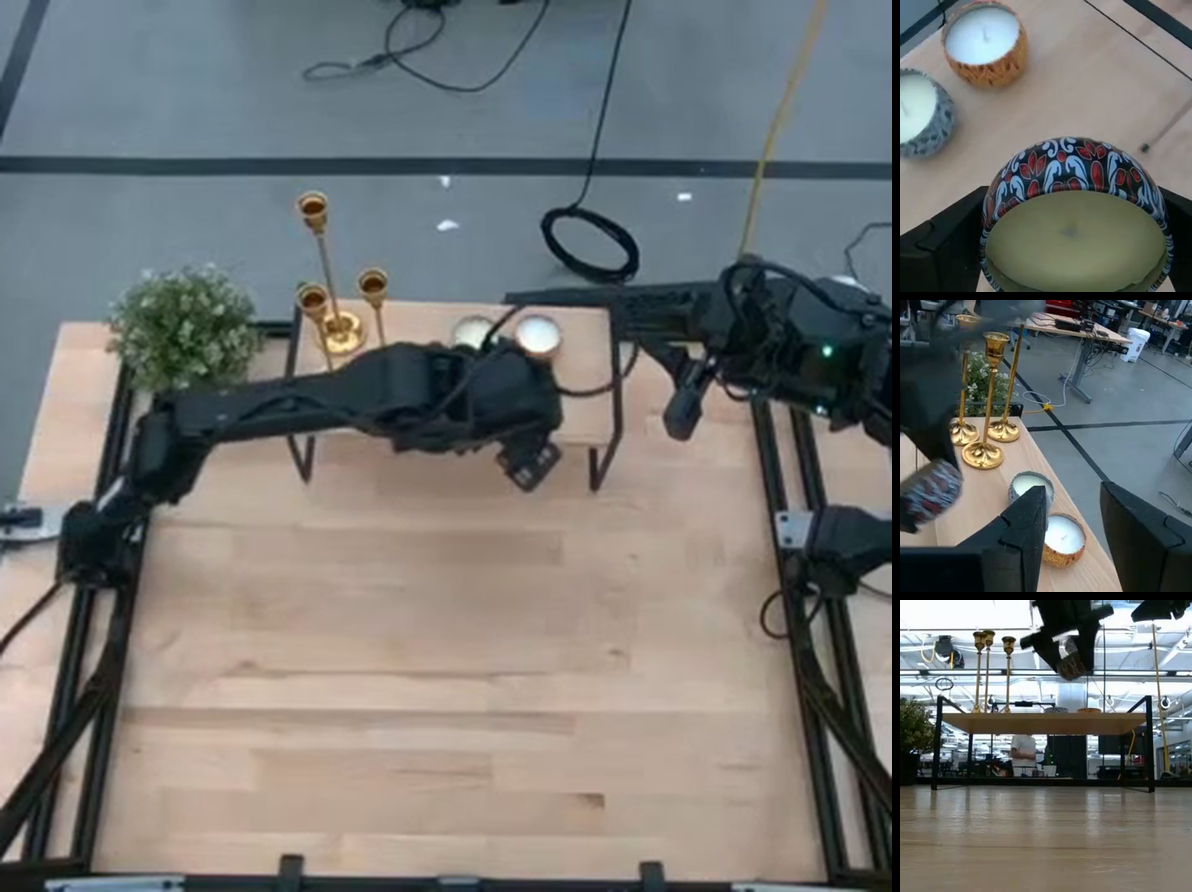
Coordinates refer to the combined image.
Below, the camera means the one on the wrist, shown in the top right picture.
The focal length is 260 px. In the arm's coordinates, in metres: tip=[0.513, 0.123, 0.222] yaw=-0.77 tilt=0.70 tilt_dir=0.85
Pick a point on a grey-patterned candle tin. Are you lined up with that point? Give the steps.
Grey-patterned candle tin: at (906, 113)
Spot straight below the gripper: (1065, 194)
Error right in the image: about -0.105 m
Error up in the image: about 0.064 m
Image right, in the arm's axes = (cos(yaw), sin(yaw)) = (cos(-0.77), sin(-0.77)) = (0.718, -0.696)
Image up, in the arm's axes = (-sin(yaw), cos(yaw)) = (0.696, 0.718)
Move = error right * image right + error up * image up = -0.105 * (0.718, -0.696) + 0.064 * (0.696, 0.718) = (-0.031, 0.119) m
New position = tip + move = (0.513, 0.123) + (-0.031, 0.119) = (0.482, 0.242) m
Distance to move = sqrt((-0.031)^2 + 0.119^2) = 0.123 m
Lined up (within 0.02 m)? 0.123 >= 0.02, so no
